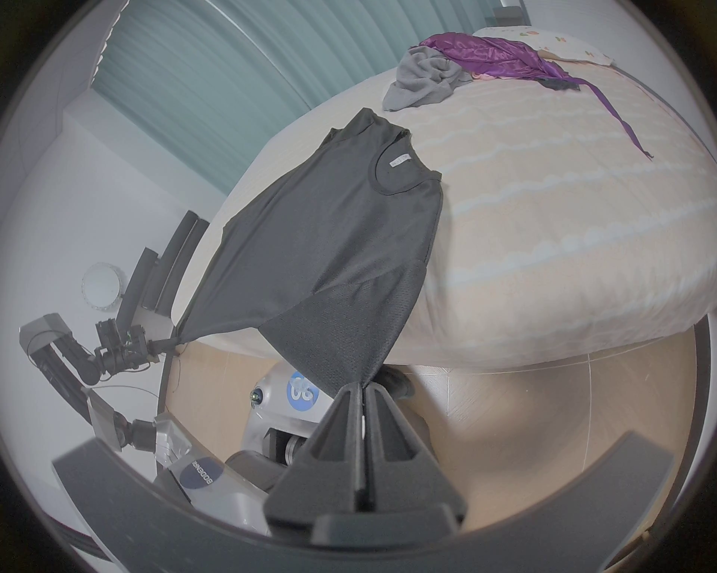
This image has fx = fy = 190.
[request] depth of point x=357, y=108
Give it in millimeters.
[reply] Looks like 504 mm.
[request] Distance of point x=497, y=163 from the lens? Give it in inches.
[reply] Around 6.8 in.
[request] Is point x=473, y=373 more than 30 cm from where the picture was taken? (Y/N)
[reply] Y.
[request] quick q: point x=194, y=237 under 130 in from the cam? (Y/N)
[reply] Y.
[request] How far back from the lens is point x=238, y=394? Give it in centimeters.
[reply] I'd estimate 85.0 cm.
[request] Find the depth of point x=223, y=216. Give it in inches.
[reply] 29.3 in from the camera.
